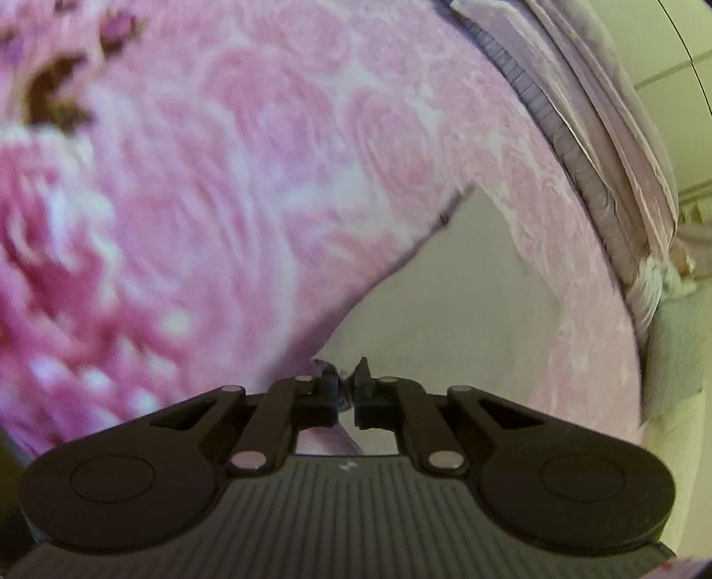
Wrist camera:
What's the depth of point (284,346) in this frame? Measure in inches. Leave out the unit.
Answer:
6.4
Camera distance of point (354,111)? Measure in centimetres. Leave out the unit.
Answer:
23.5
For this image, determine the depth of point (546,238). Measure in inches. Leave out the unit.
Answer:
16.4
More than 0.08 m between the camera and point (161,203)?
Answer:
yes
